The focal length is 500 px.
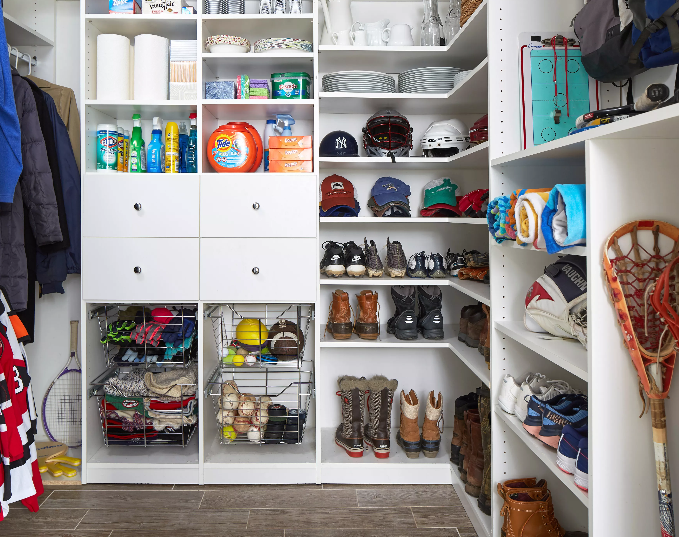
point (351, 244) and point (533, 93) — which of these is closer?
point (533, 93)

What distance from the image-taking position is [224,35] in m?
2.34

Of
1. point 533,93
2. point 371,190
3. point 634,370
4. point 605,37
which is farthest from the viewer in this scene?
point 371,190

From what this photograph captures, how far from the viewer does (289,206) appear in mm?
2283

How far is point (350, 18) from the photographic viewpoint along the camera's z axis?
2.40 meters

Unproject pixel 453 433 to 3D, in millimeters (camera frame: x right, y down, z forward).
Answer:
(521, 754, 2364)

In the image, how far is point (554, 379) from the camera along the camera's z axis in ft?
5.81

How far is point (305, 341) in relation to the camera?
267 centimetres

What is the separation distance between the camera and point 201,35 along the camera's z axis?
2242 millimetres

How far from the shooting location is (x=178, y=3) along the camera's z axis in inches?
90.7

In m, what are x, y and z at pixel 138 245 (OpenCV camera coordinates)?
(-0.92, -0.11, 2.27)

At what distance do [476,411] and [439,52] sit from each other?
163 centimetres

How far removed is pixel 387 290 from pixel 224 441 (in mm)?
1135

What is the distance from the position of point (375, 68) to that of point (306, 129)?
1.55ft

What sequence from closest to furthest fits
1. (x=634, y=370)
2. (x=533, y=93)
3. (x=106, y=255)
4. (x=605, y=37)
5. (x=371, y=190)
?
(x=634, y=370) → (x=605, y=37) → (x=533, y=93) → (x=106, y=255) → (x=371, y=190)

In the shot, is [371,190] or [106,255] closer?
[106,255]

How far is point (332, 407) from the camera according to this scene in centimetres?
277

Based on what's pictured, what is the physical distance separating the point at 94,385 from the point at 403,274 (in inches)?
61.9

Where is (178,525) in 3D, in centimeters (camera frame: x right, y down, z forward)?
(-64, 101, 199)

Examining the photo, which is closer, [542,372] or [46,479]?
[542,372]

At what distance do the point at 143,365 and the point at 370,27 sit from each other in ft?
6.56

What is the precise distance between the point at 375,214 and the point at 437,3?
1.13 m

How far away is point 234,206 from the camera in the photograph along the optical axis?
7.47 ft
